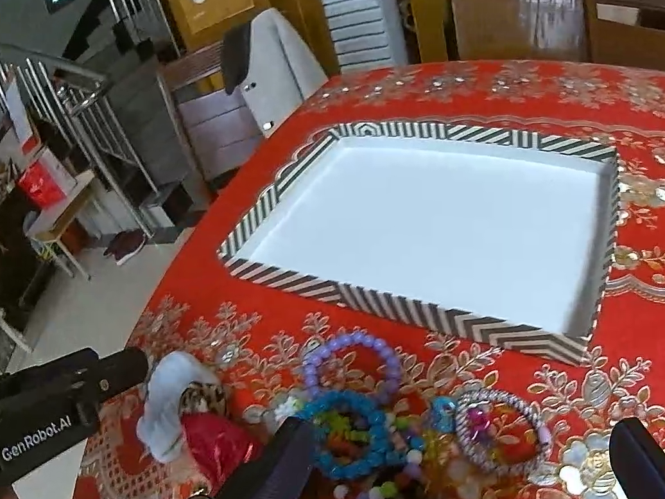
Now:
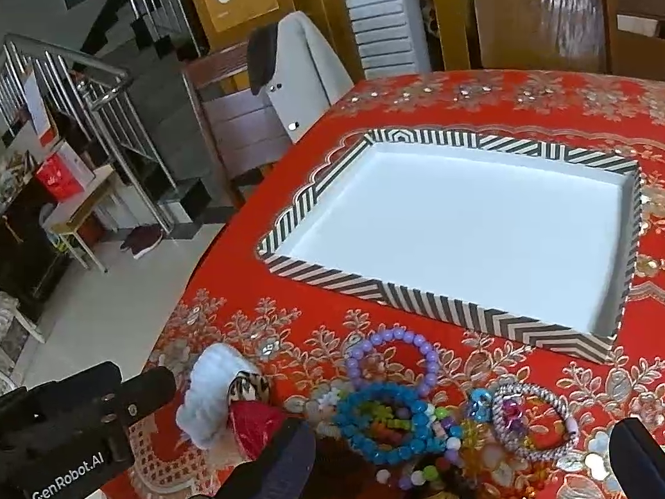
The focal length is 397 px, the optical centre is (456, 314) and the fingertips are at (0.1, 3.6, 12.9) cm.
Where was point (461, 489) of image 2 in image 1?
out of view
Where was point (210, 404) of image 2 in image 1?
[168, 415]
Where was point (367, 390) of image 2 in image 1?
[324, 399]
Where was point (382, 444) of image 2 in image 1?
[340, 457]
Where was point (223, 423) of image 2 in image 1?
[182, 435]
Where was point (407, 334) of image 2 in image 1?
[366, 338]
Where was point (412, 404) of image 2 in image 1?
[369, 415]
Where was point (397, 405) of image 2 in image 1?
[354, 415]
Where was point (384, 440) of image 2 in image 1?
[342, 453]
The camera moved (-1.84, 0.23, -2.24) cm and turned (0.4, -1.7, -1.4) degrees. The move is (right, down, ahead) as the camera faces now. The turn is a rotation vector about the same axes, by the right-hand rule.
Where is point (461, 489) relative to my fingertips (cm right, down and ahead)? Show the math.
Match in image 1: out of view, so can't triangulate
Depth by eye ≈ 22.8 cm
Right of the camera ≈ 0.3 cm
Down from the camera ≈ 10.8 cm
From the fingertips = (right, down, depth) - fingertips = (0.3, 10.8, 22.8) - (0.1, 3.6, 12.9) = (0.2, 7.2, 9.9) cm
Between the fingers? no
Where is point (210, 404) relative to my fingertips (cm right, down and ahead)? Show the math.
Match in image 1: (168, 415)
Lens distortion: too large to triangulate
Depth by eye ≈ 25.8 cm
Right of the camera ≈ -19.0 cm
Down from the camera ≈ 6.9 cm
From the fingertips = (right, down, depth) - fingertips = (-19.0, 6.9, 25.8) - (0.1, 3.6, 12.9) = (-19.1, 3.3, 12.9) cm
Between the fingers? no
